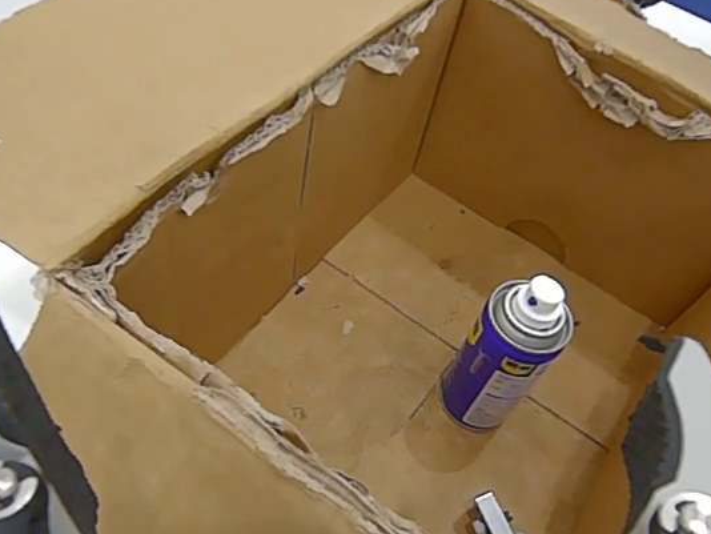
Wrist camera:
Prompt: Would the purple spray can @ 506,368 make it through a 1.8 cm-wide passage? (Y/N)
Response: N.

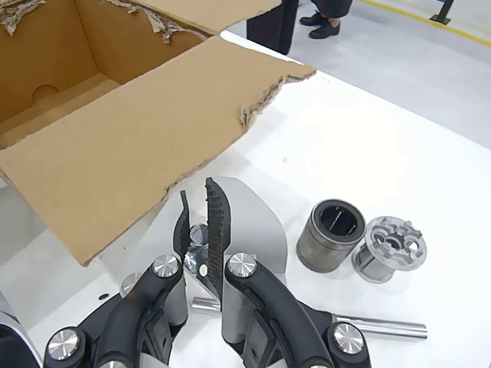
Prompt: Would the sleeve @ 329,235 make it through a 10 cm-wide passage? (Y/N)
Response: Y.

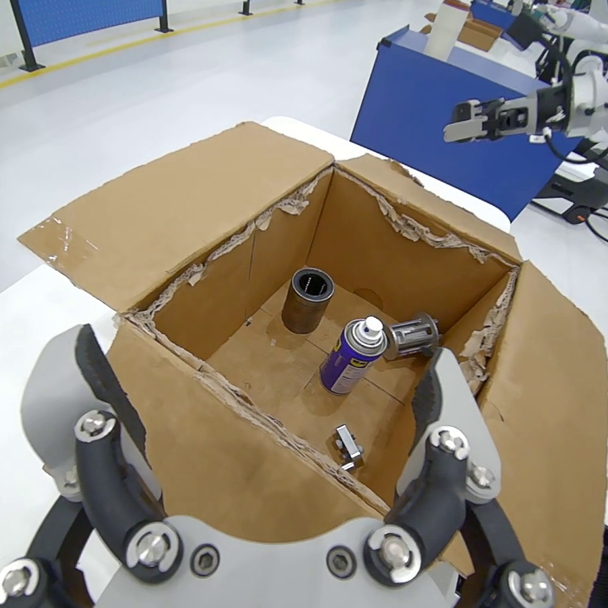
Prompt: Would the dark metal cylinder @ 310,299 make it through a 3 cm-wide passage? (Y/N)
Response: N.

